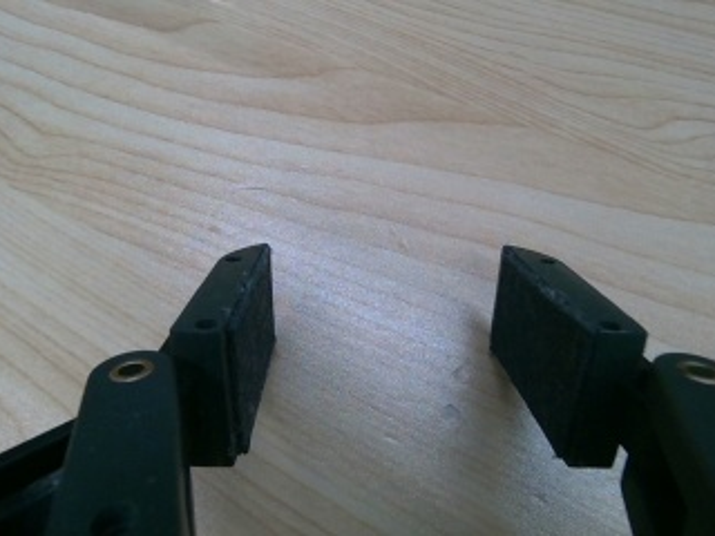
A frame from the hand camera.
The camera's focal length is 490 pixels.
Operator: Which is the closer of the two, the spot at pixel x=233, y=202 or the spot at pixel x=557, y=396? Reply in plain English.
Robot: The nearer one is the spot at pixel x=557, y=396.
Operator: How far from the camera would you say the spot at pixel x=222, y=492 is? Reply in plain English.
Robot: Maybe 9.4 centimetres.
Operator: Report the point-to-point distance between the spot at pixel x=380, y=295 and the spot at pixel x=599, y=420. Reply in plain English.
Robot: About 5.5 centimetres apart.
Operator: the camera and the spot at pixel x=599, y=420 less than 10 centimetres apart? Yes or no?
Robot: Yes
